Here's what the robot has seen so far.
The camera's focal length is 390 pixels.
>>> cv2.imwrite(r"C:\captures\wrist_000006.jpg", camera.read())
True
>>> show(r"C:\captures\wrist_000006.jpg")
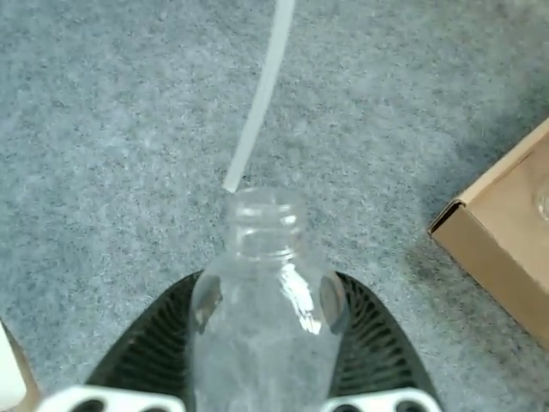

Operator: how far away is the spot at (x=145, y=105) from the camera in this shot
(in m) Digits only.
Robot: 0.260
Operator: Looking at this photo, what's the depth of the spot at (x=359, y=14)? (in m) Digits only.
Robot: 0.306
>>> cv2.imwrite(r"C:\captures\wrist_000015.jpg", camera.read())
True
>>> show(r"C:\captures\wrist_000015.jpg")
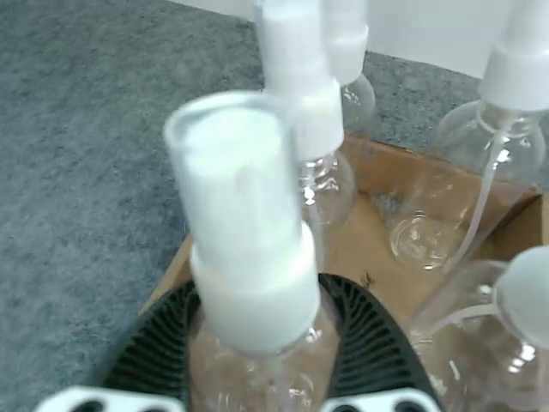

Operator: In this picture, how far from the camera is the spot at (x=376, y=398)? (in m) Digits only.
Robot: 0.073
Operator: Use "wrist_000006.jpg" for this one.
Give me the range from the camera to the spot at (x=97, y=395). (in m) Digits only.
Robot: 0.068
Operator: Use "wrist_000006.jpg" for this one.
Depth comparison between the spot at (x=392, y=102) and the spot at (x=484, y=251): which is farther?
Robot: spot at (x=392, y=102)
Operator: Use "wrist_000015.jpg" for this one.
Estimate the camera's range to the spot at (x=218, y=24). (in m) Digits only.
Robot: 0.336
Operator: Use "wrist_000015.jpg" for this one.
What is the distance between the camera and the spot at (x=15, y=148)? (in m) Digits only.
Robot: 0.256
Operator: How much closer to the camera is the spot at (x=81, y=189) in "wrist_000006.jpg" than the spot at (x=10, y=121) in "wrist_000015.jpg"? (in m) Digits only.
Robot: 0.039
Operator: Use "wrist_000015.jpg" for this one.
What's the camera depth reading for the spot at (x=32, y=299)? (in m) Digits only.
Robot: 0.199
